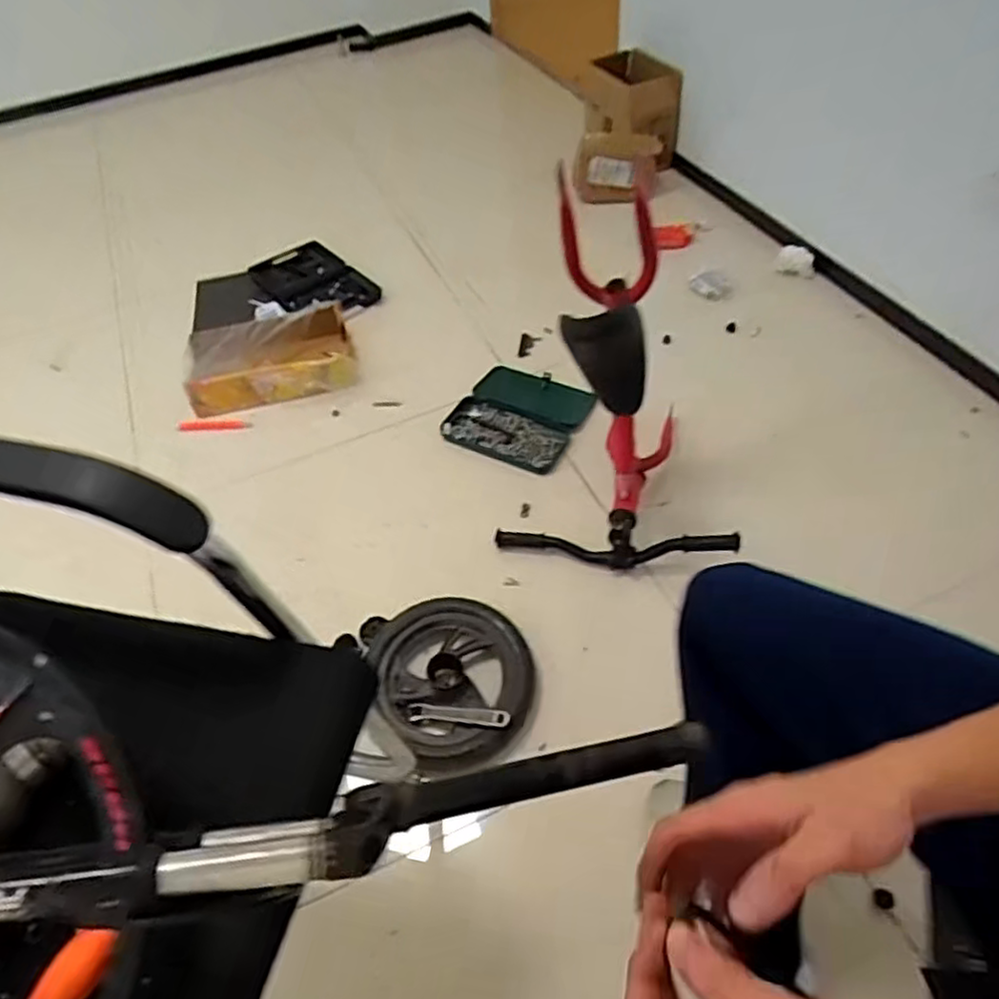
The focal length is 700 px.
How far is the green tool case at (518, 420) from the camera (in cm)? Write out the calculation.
Edges: (441, 434), (595, 398)
Physical size ~ 32.4 cm
Size in pixels = sqrt((595 - 441)**2 + (434 - 398)**2) = 158 px
Depth = focal length * physical size / size in pixels = 700 * 32.4 / 158 = 143.5 cm
